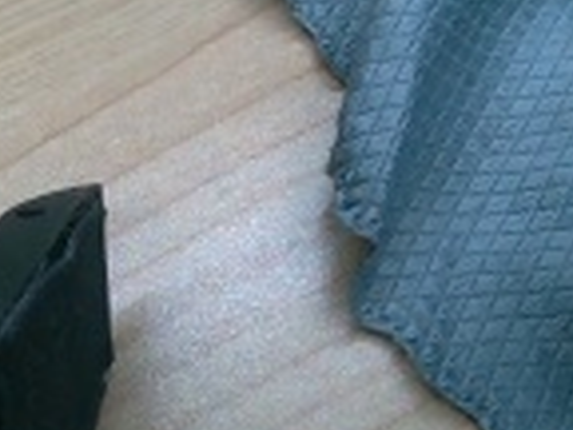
Pixel (185,316) — depth?
0.110 metres
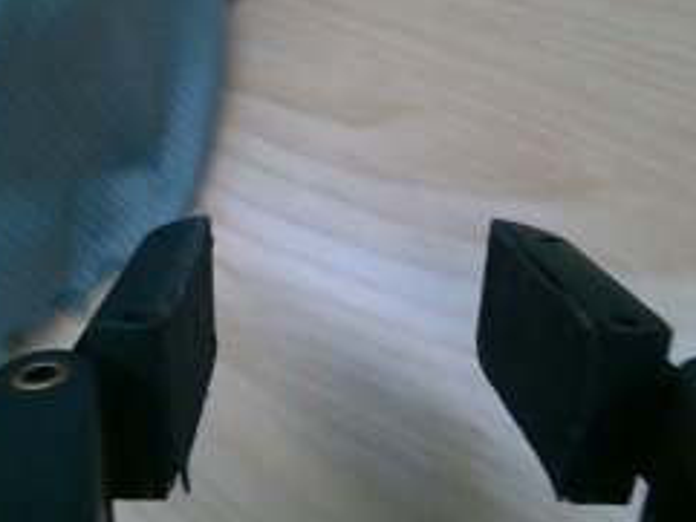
Pixel (509,315) — depth?
0.094 metres
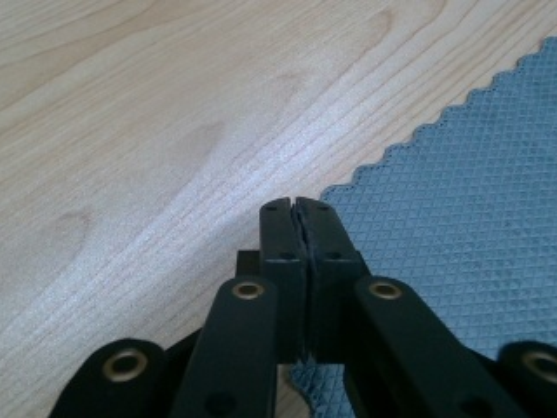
Pixel (192,323) — depth?
0.104 metres
